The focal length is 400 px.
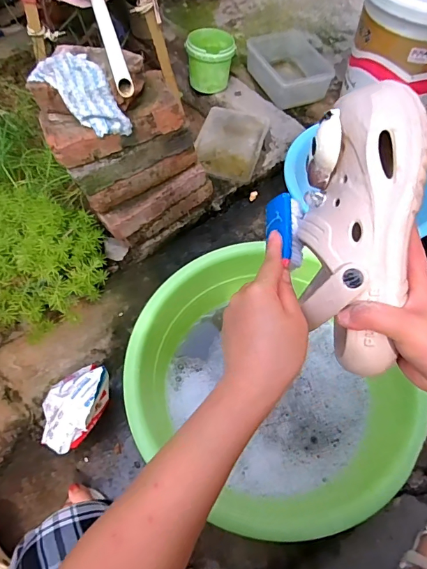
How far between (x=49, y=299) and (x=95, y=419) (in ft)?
0.791

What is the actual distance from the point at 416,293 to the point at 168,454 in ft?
0.736

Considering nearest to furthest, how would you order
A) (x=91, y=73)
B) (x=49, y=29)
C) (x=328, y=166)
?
(x=328, y=166), (x=91, y=73), (x=49, y=29)

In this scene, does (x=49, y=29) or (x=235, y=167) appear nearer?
(x=49, y=29)

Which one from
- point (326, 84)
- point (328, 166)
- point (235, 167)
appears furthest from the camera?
point (326, 84)

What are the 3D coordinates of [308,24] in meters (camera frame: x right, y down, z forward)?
(0.354, -0.967, 1.491)

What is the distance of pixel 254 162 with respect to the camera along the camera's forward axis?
1.015 metres

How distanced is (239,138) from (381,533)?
0.928m

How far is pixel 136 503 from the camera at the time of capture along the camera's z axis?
0.844ft

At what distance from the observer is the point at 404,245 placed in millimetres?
306

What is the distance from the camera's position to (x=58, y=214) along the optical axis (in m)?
0.736

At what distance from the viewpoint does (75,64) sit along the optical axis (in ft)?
2.179

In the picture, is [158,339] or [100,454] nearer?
[158,339]

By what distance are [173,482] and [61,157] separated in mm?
594

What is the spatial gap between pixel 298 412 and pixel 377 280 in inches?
18.71

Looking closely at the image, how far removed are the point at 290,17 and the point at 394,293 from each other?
158.6 centimetres

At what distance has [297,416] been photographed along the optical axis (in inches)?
28.40

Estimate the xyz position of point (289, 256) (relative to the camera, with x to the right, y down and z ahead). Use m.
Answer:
(0.070, -0.025, 0.368)

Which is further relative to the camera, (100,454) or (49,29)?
(49,29)

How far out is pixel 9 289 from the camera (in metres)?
0.696

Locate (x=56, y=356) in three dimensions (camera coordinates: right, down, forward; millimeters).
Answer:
(-329, 151, 839)

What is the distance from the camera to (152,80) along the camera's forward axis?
0.718 m

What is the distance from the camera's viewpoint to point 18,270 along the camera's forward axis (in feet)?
2.288
